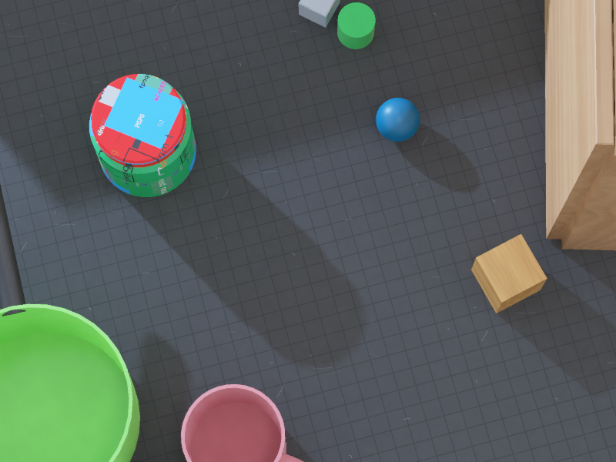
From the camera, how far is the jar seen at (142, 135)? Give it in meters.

Roughly 1.50 m

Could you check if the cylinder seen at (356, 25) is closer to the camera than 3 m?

Yep

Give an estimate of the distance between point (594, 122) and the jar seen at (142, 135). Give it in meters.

Roughly 0.40 m

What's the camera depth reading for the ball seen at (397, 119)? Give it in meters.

Roughly 1.56 m

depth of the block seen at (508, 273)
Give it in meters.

Roughly 1.52 m

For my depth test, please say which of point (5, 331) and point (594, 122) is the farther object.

Point (5, 331)

